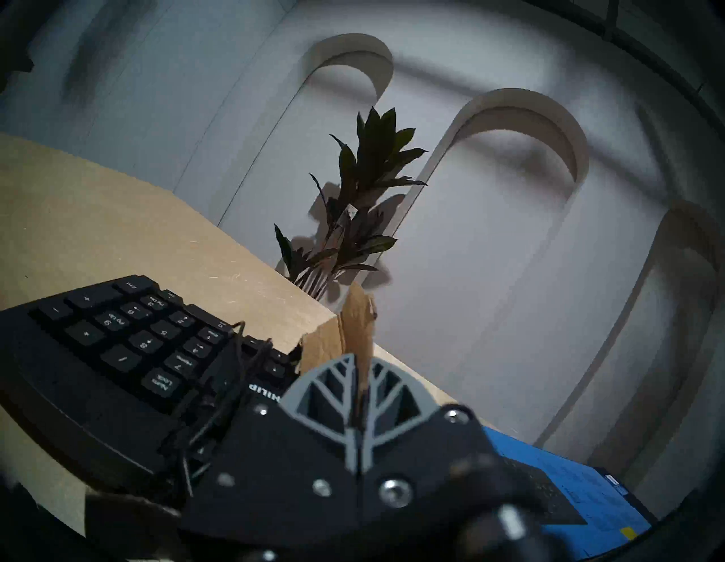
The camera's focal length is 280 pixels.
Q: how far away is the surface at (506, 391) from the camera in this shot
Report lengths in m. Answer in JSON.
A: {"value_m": 1.32}
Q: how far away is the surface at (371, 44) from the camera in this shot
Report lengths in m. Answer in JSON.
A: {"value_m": 1.79}
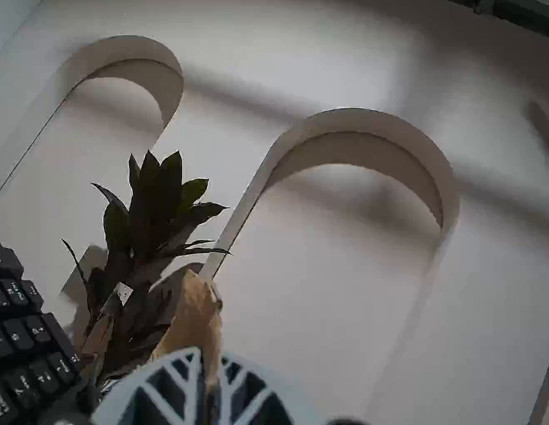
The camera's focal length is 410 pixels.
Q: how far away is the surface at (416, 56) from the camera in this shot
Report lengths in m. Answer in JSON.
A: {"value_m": 1.93}
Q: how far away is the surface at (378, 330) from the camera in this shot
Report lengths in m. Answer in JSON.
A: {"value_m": 1.65}
